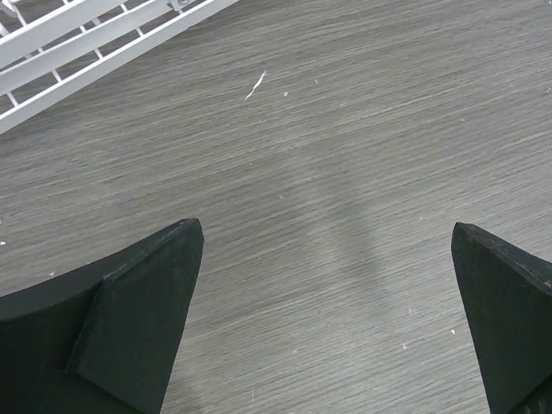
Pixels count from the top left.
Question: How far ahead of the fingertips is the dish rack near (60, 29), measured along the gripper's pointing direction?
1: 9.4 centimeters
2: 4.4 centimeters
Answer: 1

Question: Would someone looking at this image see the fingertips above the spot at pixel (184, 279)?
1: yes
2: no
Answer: 1

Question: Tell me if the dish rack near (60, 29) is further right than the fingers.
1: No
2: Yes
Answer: 1

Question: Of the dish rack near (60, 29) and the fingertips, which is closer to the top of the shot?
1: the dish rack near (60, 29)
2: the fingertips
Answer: 1

